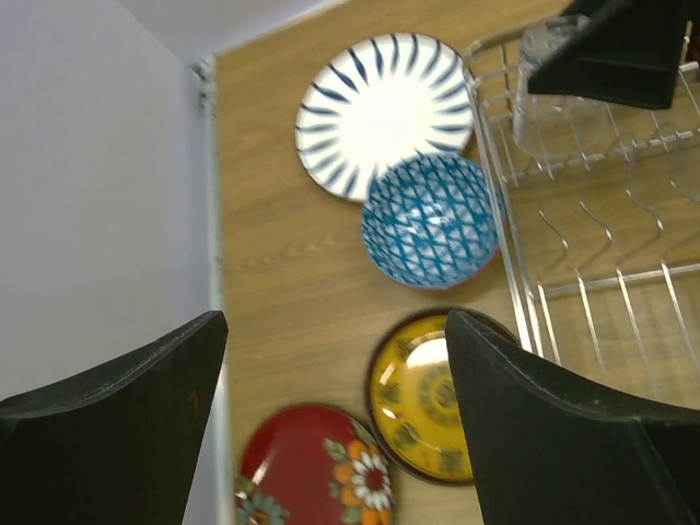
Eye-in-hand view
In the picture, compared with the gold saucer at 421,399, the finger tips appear higher.
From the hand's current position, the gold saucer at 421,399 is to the right.
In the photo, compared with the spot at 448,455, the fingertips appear higher.
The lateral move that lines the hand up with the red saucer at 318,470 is 1.0 inches to the left.
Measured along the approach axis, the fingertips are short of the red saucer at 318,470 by 1.1 inches.
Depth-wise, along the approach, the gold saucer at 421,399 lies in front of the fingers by 3.0 inches.
